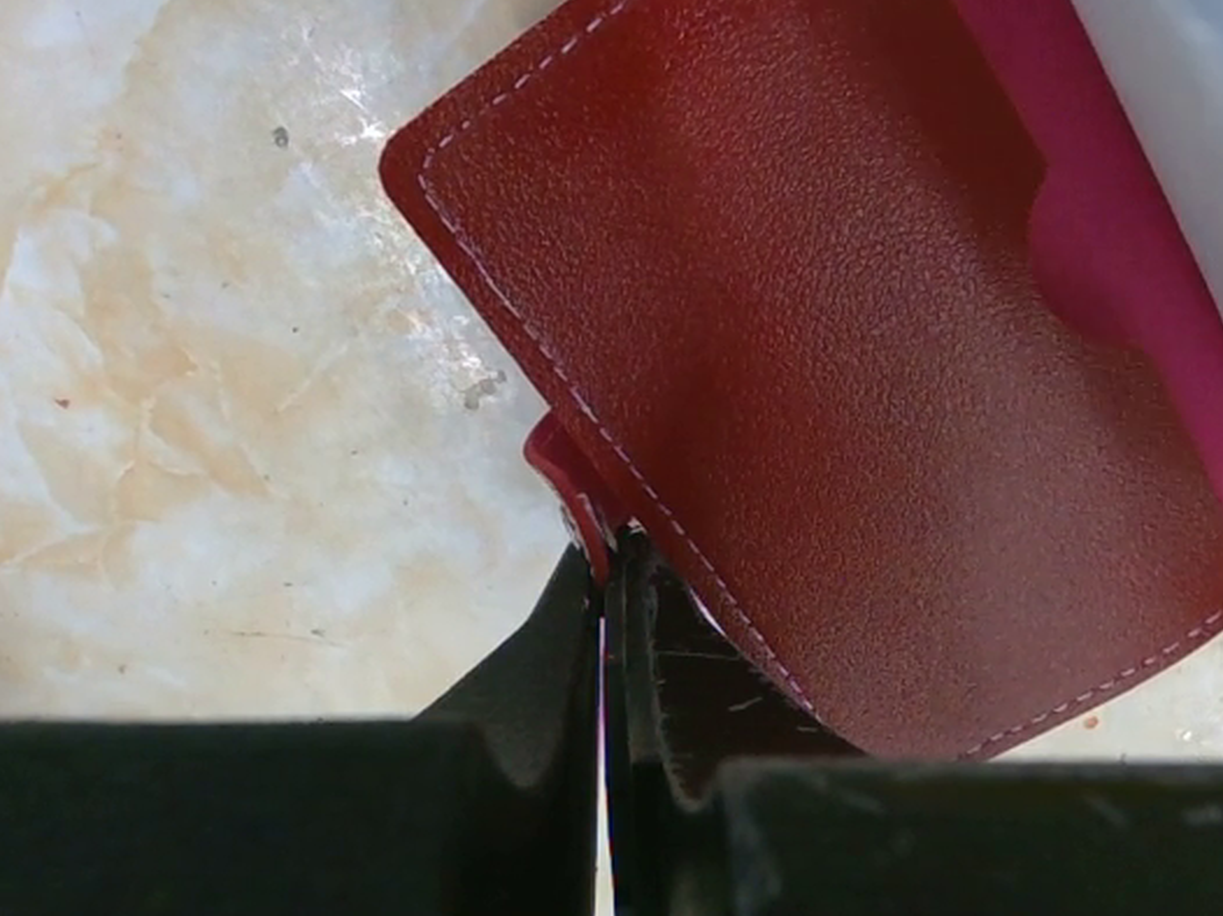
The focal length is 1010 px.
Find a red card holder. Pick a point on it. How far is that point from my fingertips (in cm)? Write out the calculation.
Where the fingertips would meet: pixel (621, 558), depth ≈ 14.9 cm
Red card holder: pixel (717, 184), depth ≈ 12.0 cm
Forward = object depth - fingertip depth = 12.0 - 14.9 = -2.9 cm
Right of the fingertips ≈ 1.1 cm
Down from the fingertips ≈ -4.8 cm
Distance = √(forward² + right² + down²) = √((-2.9)² + 1.1² + (-4.8)²) = 5.7 cm
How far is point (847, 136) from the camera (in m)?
0.117
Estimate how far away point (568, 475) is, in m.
0.142
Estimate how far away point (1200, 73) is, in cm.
11.3
